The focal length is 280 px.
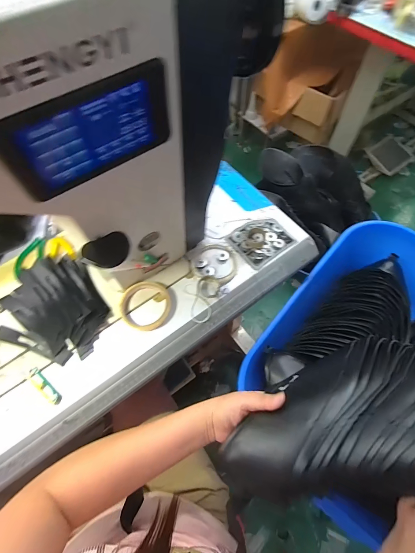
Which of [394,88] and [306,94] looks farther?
[394,88]

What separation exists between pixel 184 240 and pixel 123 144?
0.25 m

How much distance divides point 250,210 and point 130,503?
570 millimetres

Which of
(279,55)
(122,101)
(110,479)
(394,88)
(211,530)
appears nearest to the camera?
(122,101)

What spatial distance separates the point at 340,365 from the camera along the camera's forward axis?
33.9cm

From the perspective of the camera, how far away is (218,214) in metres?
0.62

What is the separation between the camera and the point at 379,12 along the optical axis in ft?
3.46

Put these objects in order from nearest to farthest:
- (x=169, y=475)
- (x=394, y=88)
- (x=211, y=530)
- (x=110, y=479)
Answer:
(x=110, y=479), (x=211, y=530), (x=169, y=475), (x=394, y=88)

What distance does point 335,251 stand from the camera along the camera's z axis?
2.195 feet

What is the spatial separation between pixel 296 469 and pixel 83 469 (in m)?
0.24

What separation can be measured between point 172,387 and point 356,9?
5.246 ft

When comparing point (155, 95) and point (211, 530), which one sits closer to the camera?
point (155, 95)

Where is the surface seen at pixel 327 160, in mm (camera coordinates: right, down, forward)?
(570, -549, 1334)

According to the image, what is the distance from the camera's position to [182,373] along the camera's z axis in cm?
112.6

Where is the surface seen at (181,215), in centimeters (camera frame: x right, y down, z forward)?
(-4.0, -9.4, 43.7)

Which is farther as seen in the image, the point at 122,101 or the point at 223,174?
the point at 223,174

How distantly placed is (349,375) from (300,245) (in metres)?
0.31

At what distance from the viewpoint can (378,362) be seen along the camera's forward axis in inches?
12.87

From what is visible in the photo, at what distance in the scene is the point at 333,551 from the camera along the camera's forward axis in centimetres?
90.1

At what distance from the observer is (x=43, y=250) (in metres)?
0.57

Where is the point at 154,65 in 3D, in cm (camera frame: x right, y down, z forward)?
(-4.2, -16.9, 22.4)

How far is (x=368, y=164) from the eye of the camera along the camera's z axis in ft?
5.38

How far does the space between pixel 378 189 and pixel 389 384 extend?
1.78 m
